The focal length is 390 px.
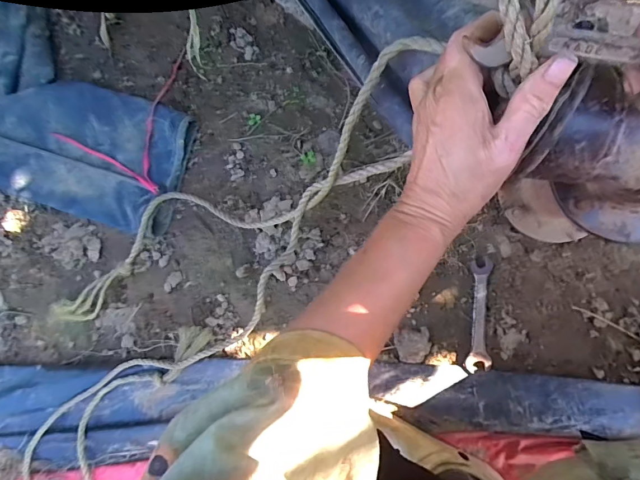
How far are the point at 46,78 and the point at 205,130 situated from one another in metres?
0.264

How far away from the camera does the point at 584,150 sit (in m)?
0.264

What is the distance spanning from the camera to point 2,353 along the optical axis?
640mm

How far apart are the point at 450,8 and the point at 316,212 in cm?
32.7

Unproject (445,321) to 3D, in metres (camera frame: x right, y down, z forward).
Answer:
(0.181, 0.118, 0.553)

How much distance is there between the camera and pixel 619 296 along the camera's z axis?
518 mm

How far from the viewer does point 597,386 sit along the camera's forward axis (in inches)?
20.25

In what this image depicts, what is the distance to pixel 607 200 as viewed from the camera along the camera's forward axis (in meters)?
0.370

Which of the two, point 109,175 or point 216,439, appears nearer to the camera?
point 216,439

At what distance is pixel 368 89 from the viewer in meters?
0.313

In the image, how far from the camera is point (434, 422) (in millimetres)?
542

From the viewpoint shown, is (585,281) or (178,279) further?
(178,279)

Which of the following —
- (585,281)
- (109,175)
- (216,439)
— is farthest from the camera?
(109,175)

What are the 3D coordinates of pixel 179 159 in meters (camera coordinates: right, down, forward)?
(-0.215, -0.123, 0.592)

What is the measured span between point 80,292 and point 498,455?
67.3 centimetres

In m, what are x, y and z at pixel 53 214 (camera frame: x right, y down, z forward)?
(-0.430, -0.041, 0.629)

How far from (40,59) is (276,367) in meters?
0.682

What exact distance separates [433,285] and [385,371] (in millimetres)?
142

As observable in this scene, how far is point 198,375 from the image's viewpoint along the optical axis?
1.972 ft

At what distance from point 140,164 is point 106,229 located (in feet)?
0.401

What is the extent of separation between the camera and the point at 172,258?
23.94 inches

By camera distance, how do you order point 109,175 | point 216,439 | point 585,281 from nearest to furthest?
point 216,439 → point 585,281 → point 109,175

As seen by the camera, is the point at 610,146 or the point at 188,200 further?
the point at 188,200
